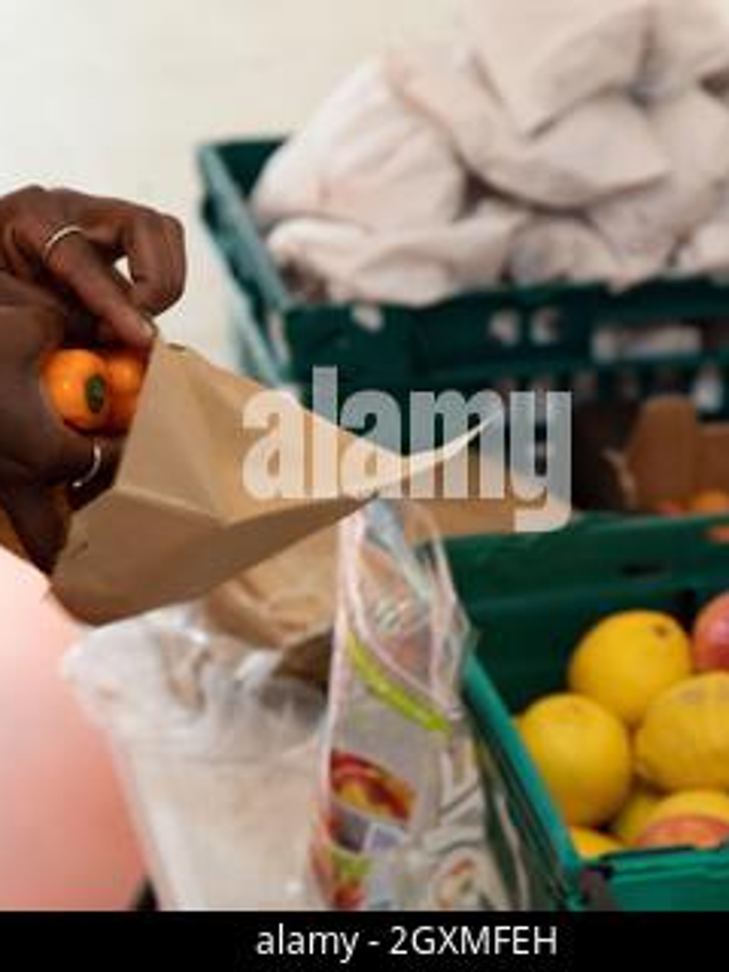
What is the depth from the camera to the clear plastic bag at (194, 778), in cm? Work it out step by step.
Edge pixels: (188, 609), (188, 910)
True span across the view ~ 18.3 cm
Span in pixels = 910 - 609 = 301 px
Focal length ~ 3190 px
Depth = focal length * true span / span in pixels = 3190 * 18.3 / 301 = 193.9 cm
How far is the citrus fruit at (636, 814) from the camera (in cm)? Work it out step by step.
Edge pixels: (651, 790), (618, 841)
True span across the view ~ 3.4 cm
Span in pixels = sqrt((651 - 618)**2 + (841 - 790)**2) = 61 px
Depth = focal length * true span / span in pixels = 3190 * 3.4 / 61 = 177.8 cm
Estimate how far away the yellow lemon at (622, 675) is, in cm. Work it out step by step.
Edge pixels: (587, 697), (672, 617)
True span across the view ~ 6.7 cm
Span in pixels = sqrt((672 - 587)**2 + (697 - 617)**2) = 117 px
Depth = focal length * true span / span in pixels = 3190 * 6.7 / 117 = 182.7 cm
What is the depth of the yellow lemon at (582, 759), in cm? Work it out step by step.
Edge pixels: (542, 697), (607, 822)
True span across the view ~ 7.8 cm
Span in pixels = sqrt((607 - 542)**2 + (822 - 697)**2) = 141 px
Depth = focal length * true span / span in pixels = 3190 * 7.8 / 141 = 176.5 cm
